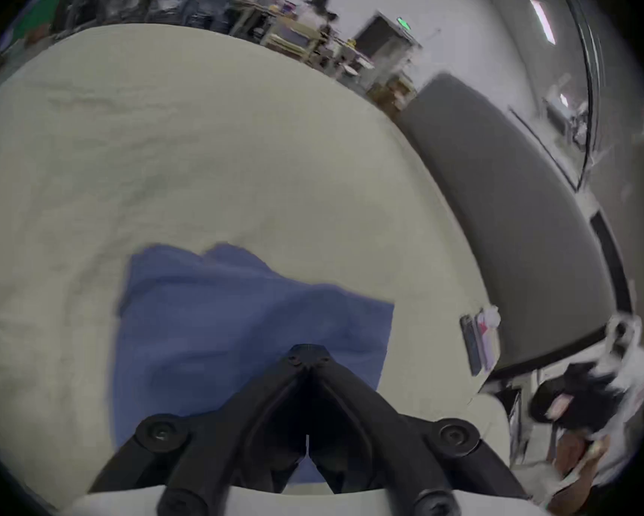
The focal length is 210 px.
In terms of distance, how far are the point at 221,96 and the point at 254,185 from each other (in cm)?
24.6

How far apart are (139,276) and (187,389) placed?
0.329 feet

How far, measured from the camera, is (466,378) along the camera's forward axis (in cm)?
34.1

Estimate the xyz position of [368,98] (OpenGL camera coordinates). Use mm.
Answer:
(1232, 4018, -4327)

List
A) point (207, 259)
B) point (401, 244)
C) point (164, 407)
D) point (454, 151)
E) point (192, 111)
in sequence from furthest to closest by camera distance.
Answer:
point (454, 151), point (401, 244), point (192, 111), point (207, 259), point (164, 407)

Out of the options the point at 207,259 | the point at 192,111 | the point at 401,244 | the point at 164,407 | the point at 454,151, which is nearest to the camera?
the point at 164,407

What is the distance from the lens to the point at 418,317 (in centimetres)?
32.1

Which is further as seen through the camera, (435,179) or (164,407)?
(435,179)

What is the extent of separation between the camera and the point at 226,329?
0.133m

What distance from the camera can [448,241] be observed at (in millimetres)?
569

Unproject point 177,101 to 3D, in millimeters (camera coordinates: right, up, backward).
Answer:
(-238, 263, -235)

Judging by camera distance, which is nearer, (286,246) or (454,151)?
(286,246)

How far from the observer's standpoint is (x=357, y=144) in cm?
50.8

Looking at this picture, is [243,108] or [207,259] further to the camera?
[243,108]

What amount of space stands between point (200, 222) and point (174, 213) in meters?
0.029

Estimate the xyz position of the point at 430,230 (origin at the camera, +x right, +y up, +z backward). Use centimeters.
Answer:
(28.9, 7.2, -51.6)

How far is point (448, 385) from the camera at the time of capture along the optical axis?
29.7cm

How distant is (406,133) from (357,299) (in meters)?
1.189

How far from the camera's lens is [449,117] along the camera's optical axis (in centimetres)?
80.3

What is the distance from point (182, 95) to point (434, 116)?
1.162m

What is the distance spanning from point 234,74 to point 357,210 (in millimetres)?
475

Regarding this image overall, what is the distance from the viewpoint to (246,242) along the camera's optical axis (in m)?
0.211

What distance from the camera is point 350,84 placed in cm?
345.7
